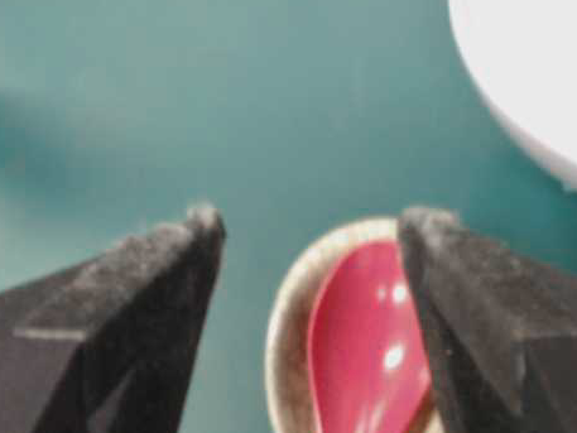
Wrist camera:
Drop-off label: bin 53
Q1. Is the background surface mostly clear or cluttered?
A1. It is mostly clear.

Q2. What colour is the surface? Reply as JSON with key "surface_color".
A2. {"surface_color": "teal"}

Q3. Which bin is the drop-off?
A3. Bin 53

Q4. depth of the point at column 366, row 352
Measure in inches. Tell me briefly.
A4. 9.0 inches or so.

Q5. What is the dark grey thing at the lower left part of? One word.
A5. Gripper

